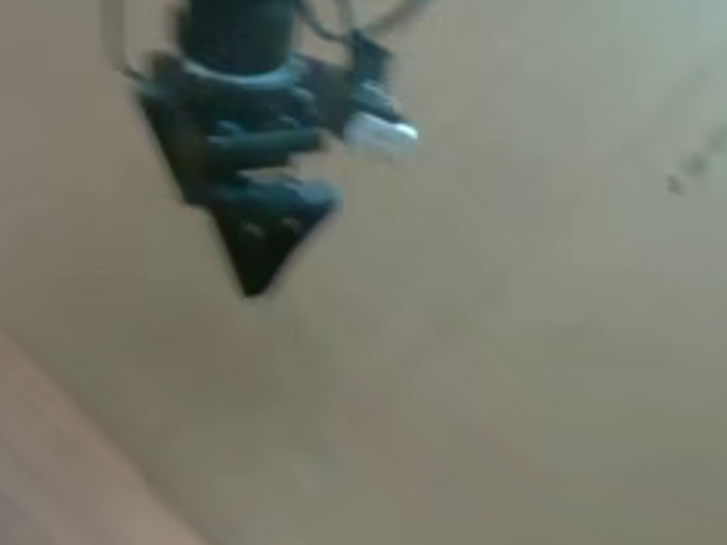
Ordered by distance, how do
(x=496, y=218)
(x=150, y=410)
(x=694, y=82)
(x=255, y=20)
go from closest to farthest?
(x=255, y=20) < (x=694, y=82) < (x=496, y=218) < (x=150, y=410)

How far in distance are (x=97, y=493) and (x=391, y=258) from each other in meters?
0.312

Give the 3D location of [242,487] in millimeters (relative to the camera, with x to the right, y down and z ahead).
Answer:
(-104, 193, 929)

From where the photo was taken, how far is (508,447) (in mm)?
861

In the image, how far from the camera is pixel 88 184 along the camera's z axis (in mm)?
967

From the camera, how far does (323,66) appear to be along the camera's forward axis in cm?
56.7

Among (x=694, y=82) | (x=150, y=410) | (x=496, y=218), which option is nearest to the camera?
(x=694, y=82)

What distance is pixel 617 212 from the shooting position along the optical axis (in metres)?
0.829

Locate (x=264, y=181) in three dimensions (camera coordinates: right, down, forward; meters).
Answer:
(-0.047, -0.046, 0.519)

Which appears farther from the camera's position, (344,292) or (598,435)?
(344,292)

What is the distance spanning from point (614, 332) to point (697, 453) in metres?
0.123

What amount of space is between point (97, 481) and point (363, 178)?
341 mm

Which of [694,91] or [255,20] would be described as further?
[694,91]

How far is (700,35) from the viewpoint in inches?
31.74

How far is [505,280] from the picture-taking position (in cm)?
85.9

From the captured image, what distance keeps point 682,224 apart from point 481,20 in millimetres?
246

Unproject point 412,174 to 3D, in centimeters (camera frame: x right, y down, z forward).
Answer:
(4.6, -8.5, 88.0)

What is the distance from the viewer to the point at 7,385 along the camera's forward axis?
0.915m

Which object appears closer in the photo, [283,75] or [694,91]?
[283,75]

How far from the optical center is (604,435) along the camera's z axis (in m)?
0.835

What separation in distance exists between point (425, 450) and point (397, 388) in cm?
5.9

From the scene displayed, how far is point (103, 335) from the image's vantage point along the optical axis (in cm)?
96.3

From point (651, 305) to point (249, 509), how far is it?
0.402 metres
